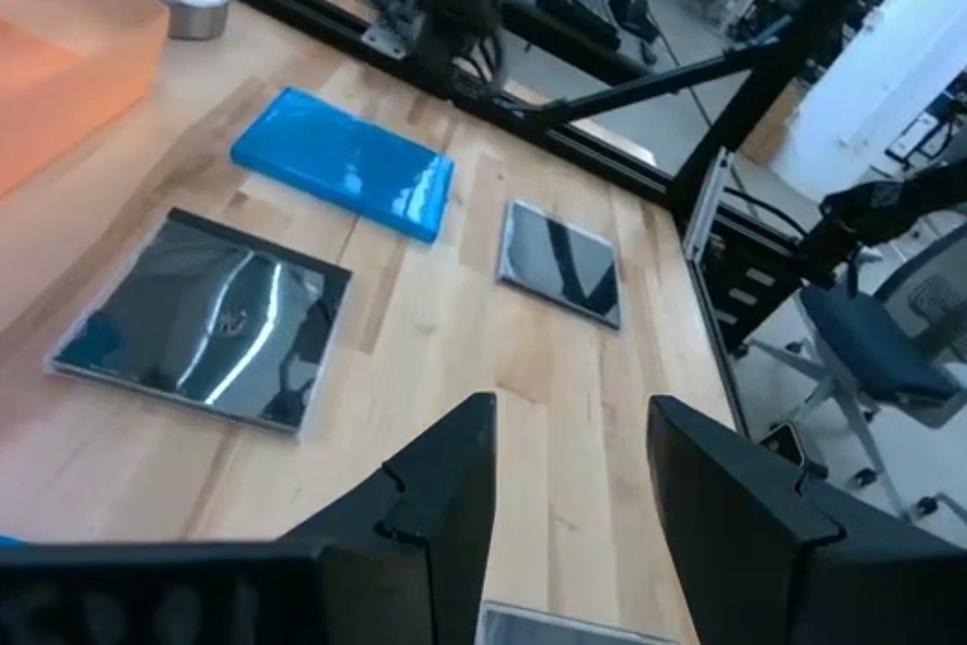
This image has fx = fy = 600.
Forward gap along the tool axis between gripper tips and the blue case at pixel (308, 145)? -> 14.4 in
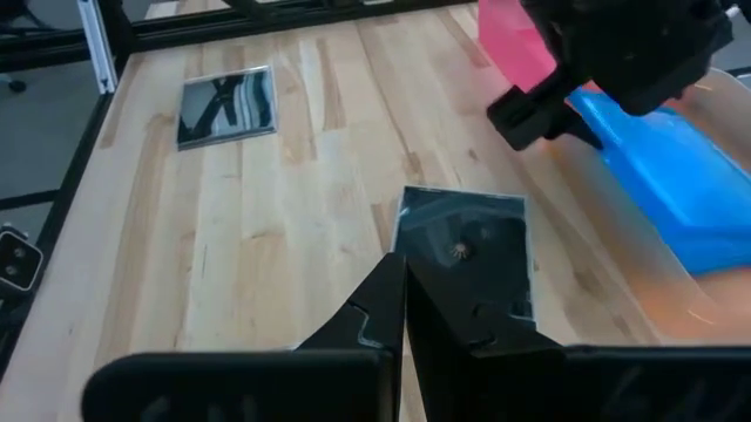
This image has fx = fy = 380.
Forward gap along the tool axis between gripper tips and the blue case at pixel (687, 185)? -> 8.3 in
